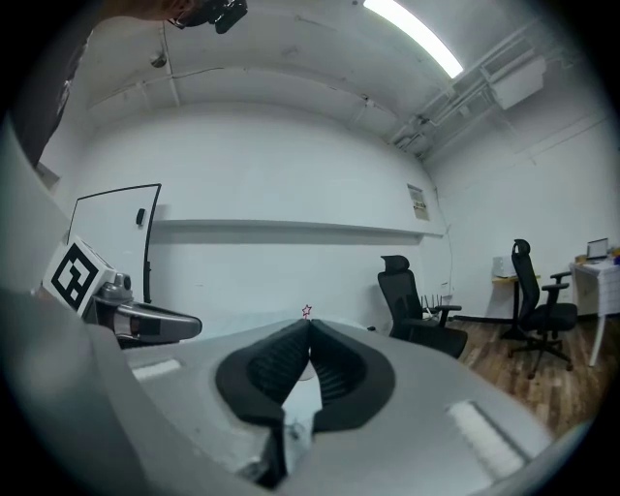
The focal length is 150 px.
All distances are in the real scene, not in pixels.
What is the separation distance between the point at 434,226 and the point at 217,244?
2903 millimetres

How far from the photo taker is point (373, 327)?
4.569 ft

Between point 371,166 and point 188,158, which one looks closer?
point 188,158

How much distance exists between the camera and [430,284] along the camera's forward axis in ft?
5.838

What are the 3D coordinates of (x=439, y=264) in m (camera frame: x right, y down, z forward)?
(2.054, 0.292, 1.875)

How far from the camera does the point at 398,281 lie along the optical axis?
1190 millimetres

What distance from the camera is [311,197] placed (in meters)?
1.274

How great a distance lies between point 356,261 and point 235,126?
6.259 ft

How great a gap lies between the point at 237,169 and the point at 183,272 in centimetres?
98.2

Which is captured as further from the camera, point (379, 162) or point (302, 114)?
point (379, 162)

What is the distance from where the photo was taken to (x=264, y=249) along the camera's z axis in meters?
1.220

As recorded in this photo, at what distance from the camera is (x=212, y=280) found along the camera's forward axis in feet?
3.403

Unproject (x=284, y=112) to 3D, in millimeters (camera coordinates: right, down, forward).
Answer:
(-316, -1630, 1397)

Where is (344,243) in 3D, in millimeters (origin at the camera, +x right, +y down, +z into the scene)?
(352, -31, 1486)

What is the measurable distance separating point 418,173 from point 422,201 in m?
0.578

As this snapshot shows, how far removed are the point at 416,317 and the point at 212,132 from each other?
2628 mm

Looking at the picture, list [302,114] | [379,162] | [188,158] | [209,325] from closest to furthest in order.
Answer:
[209,325] → [188,158] → [302,114] → [379,162]

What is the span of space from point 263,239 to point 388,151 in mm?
2281

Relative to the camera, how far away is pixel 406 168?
1.975m

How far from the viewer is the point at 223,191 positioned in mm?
1031

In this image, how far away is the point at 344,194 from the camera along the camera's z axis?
1406mm

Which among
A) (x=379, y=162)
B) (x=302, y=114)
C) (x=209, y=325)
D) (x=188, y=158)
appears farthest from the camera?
(x=379, y=162)

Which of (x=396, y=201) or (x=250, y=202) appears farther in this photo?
(x=396, y=201)
